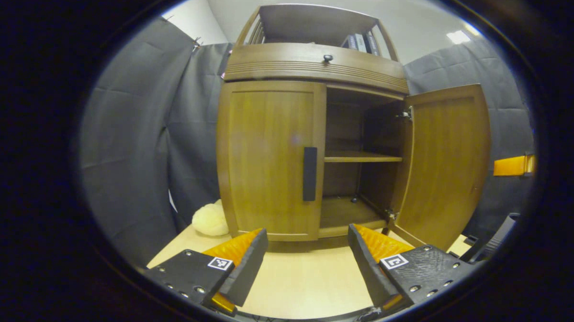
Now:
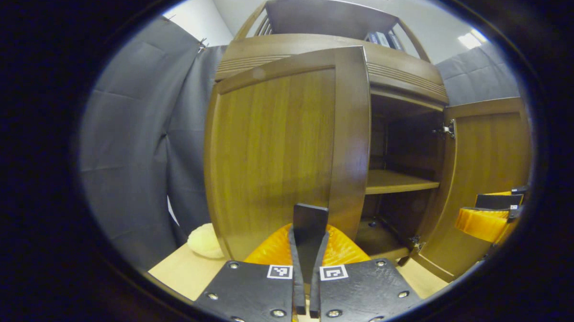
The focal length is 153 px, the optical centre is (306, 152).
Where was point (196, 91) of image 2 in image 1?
[192, 86]
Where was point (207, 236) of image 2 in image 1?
[211, 213]
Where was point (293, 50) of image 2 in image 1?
[283, 58]
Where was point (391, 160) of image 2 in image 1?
[366, 143]
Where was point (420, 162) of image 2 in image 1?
[388, 142]
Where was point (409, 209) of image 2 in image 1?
[383, 183]
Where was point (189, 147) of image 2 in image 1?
[188, 137]
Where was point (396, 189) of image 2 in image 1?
[363, 160]
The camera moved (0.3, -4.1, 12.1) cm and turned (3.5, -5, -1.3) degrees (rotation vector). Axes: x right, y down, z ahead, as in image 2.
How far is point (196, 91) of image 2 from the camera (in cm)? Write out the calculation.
Same point in image 1: (192, 86)
Lens distortion: too large to triangulate
Estimated depth ≈ 72.2 cm
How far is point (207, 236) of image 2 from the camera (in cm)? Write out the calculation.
Same point in image 1: (211, 213)
Lens distortion: too large to triangulate
Estimated depth ≈ 36.7 cm
